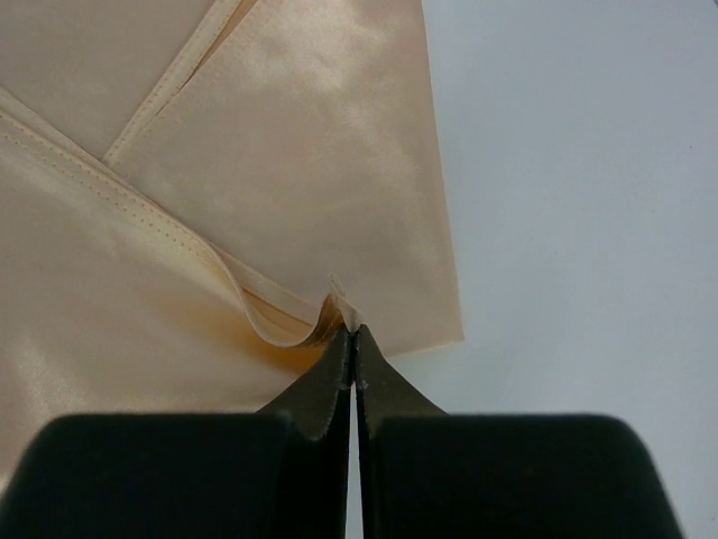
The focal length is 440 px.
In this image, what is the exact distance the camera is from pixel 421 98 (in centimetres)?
19.6

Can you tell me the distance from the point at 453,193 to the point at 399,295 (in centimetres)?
6.0

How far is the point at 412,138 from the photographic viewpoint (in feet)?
0.628

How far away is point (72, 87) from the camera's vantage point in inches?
5.51

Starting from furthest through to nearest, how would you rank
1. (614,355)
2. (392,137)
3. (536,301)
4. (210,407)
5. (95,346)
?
(614,355)
(536,301)
(392,137)
(210,407)
(95,346)

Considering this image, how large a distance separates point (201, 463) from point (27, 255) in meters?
0.143

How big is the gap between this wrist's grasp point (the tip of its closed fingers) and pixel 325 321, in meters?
0.015

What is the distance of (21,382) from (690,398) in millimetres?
362

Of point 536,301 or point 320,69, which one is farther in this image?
point 536,301

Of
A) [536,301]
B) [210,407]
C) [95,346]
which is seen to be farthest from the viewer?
[536,301]

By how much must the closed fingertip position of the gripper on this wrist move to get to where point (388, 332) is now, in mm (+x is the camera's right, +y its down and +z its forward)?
(15, 6, 38)

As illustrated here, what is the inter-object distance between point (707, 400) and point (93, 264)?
0.367 metres

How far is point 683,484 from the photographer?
0.284m

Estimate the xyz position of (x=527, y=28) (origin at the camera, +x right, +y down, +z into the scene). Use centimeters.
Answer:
(8.9, -12.5, 22.5)

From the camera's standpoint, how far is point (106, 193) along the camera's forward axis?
0.466 ft

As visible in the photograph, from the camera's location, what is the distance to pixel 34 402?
0.143 m

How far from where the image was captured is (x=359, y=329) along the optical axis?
0.139 meters

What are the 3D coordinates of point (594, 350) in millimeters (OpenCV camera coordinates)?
(136, 46, 249)

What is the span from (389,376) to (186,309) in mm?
86

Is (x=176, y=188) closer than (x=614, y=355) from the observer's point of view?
Yes

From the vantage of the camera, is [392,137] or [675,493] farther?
[675,493]

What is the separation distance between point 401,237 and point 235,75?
0.090m

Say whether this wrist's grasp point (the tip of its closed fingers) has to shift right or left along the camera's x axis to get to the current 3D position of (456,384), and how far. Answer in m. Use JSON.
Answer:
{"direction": "right", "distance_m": 0.050}

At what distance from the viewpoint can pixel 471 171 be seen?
8.41 inches

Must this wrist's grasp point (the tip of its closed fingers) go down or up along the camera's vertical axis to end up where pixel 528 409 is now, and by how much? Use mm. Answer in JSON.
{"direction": "down", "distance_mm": 53}

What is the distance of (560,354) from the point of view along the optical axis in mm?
239

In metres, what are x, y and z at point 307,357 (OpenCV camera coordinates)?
(-0.019, 0.034, 0.169)
